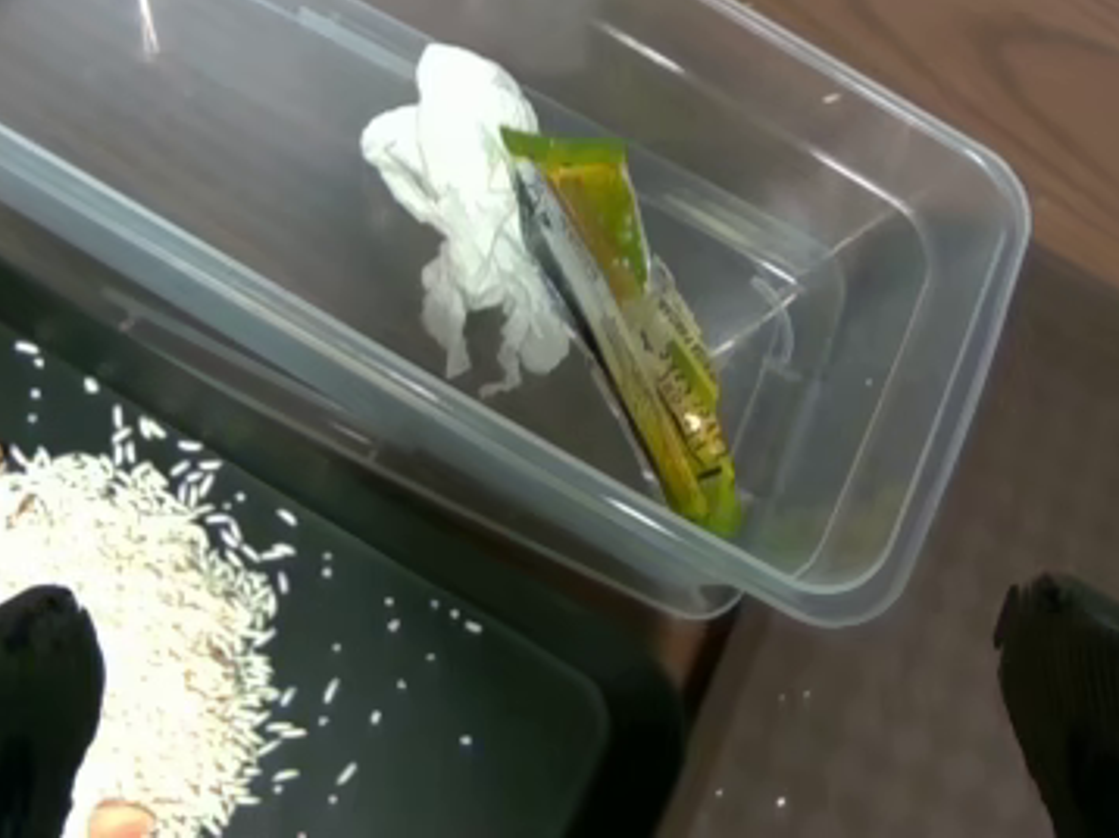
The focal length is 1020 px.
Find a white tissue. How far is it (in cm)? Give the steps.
Pixel: (432, 151)
Endpoints: (422, 58), (532, 371)
Size in pixels = sqrt((532 - 422)**2 + (371 - 58)**2) = 332 px
Real size ~ 10.3 cm
Depth = focal length * real size / size in pixels = 1020 * 10.3 / 332 = 31.6 cm
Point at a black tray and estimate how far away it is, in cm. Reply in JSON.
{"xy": [517, 742], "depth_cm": 29.1}
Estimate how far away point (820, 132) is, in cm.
28.9
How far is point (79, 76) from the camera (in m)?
0.34
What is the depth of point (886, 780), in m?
0.31
